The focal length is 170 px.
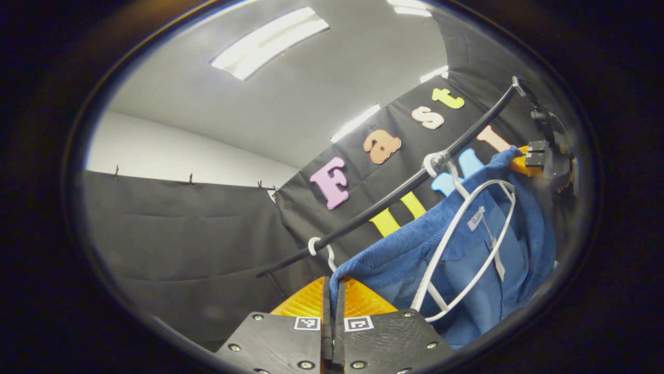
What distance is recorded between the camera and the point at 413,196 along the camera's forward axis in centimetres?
82.6

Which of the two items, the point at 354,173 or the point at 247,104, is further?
the point at 247,104

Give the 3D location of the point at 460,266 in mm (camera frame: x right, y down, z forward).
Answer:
(155, 106, 132)

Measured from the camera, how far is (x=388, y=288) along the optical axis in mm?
151

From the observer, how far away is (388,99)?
2.34m

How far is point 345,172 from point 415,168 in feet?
1.45

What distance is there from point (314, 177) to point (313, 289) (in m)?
1.07

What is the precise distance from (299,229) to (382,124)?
0.95m

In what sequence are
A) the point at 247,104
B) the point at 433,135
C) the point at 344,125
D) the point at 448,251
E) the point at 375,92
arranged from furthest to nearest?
the point at 344,125 > the point at 375,92 > the point at 247,104 > the point at 433,135 > the point at 448,251

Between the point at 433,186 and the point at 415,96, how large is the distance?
69.8cm

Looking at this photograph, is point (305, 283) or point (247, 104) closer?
point (305, 283)

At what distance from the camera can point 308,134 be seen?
2.59 meters

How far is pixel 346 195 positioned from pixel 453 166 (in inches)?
32.44

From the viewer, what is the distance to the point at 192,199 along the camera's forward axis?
736mm

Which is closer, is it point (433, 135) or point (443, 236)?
point (443, 236)

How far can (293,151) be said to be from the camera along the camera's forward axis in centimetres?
275.6

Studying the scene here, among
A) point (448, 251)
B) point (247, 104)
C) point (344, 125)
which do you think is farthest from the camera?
point (344, 125)

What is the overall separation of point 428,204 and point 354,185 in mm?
464

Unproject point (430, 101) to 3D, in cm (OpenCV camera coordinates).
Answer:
(63.6, -64.1, 78.7)

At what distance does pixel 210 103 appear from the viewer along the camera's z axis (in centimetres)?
133.7

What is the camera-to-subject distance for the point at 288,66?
1.41m

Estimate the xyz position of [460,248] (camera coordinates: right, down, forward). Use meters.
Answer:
(0.159, 0.083, 0.146)

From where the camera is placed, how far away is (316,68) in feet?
5.13
